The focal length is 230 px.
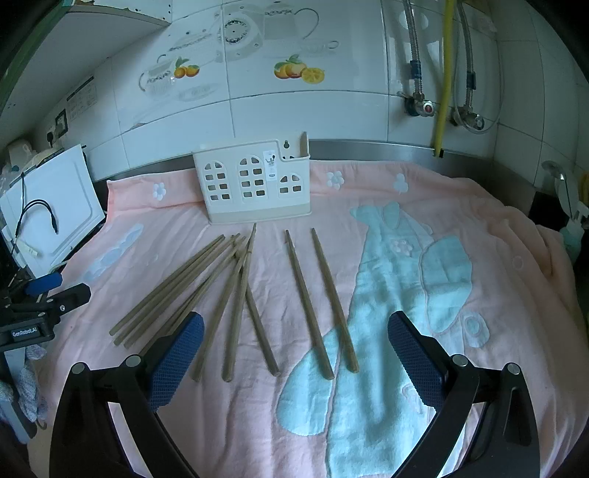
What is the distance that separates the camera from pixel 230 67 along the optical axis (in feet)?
1.116

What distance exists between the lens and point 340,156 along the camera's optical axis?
0.434 metres

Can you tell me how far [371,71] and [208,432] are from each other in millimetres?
594

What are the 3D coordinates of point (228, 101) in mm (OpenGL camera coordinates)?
(-137, 315, -389)

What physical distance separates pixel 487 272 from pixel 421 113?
1.001ft

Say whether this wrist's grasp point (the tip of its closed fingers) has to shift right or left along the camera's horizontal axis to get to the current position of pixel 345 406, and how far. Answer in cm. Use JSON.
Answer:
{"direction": "right", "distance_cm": 4.2}

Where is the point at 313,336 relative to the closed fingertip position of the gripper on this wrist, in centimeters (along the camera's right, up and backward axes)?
(1.9, -4.9, -8.3)

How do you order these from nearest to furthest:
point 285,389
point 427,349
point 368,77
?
point 427,349 → point 285,389 → point 368,77

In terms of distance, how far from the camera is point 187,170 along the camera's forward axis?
0.450m

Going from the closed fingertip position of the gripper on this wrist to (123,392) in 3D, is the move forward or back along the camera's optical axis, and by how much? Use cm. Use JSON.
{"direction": "back", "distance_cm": 8.5}

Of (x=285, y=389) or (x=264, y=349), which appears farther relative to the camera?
(x=264, y=349)

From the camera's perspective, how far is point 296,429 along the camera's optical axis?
140 mm

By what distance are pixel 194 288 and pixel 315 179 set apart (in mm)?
318

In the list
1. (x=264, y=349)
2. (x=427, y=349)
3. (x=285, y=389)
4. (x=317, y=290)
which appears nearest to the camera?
(x=427, y=349)

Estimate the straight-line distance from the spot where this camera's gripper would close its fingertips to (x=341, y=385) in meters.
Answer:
0.098

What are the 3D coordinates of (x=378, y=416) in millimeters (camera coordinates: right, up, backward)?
(70, -135, -138)

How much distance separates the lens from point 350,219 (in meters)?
0.385

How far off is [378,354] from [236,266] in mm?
210

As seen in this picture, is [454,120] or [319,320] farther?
[454,120]

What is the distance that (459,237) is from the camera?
0.313 m

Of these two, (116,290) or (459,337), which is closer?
(459,337)

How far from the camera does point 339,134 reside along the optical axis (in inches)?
16.70

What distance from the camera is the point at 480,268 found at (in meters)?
0.249

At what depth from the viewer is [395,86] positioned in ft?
1.120

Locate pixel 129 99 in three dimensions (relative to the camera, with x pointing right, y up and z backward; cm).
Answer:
(-41.3, 38.1, -35.9)

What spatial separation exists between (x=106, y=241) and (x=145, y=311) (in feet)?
1.015

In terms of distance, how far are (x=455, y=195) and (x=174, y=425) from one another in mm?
597
